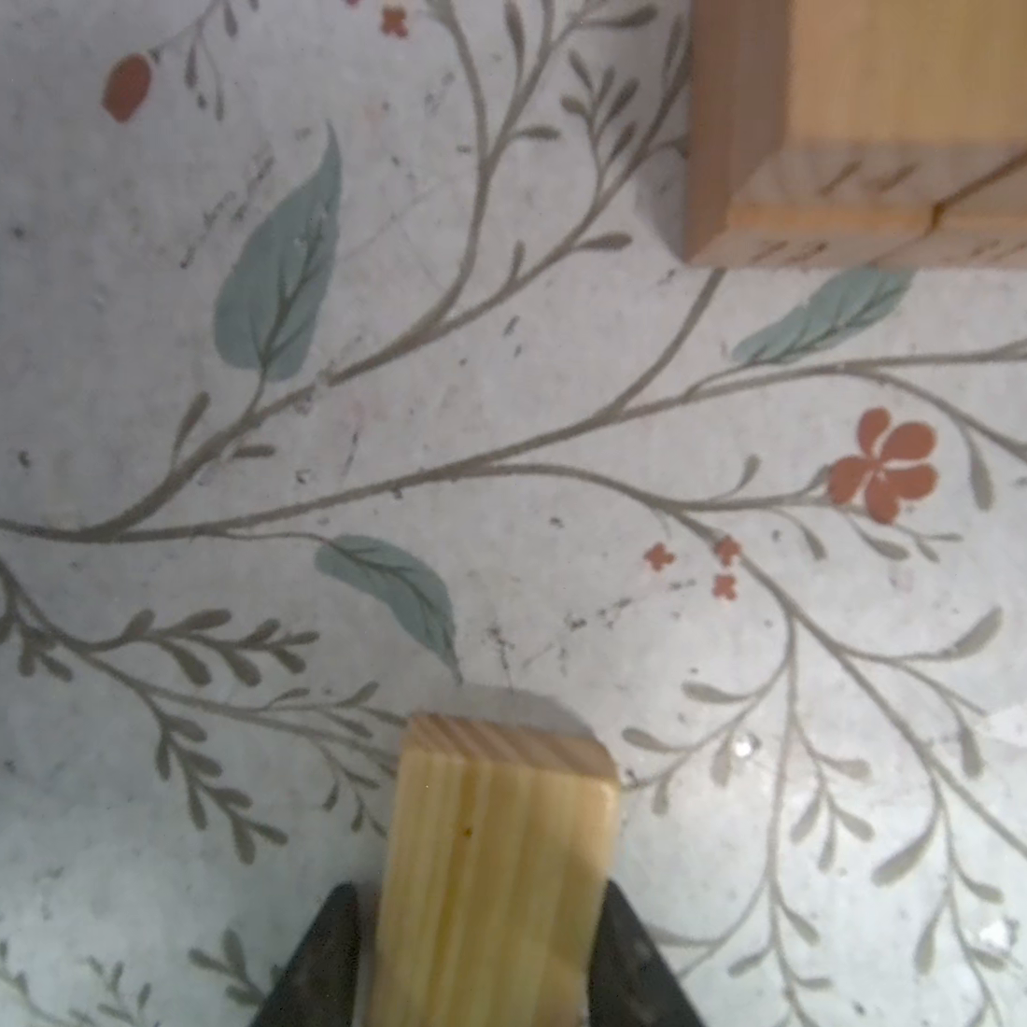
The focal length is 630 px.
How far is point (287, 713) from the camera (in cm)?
9.5
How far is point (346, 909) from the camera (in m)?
0.09
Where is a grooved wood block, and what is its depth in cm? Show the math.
Location: (505, 823)
Edge pixels: (379, 915), (592, 944)
Size in the image = √((592 − 379)² + (944 − 915)²) = 215 px
True size ≈ 2.8 cm
Distance = focal length × true size / size in the image = 630 × 2.8 / 215 = 8.2 cm
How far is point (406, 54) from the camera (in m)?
0.09
